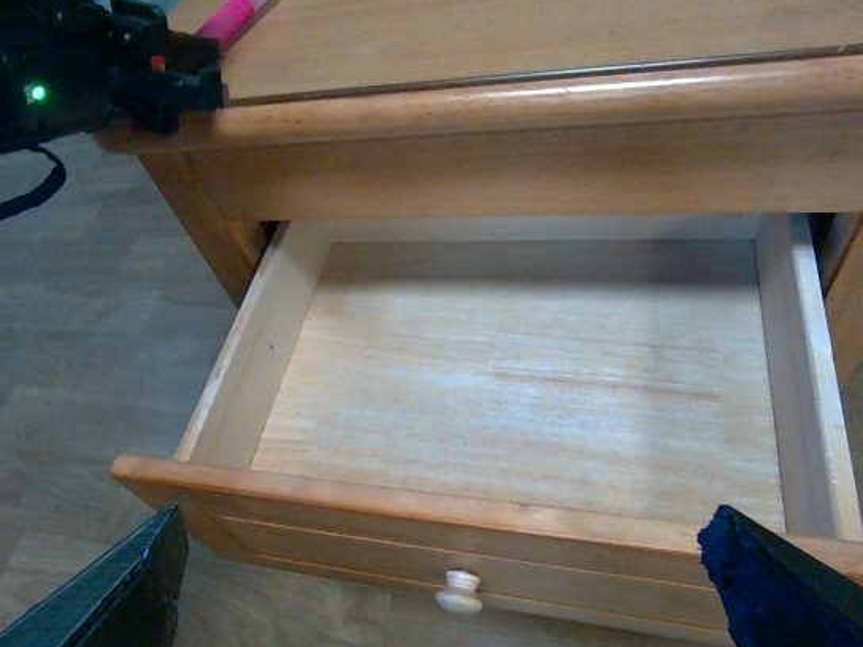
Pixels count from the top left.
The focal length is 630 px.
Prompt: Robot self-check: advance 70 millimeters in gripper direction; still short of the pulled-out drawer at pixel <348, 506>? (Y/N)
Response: Y

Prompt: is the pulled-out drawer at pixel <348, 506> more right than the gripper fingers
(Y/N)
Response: N

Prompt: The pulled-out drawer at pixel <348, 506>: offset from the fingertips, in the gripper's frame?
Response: left 24 millimeters, down 132 millimeters and forward 153 millimeters

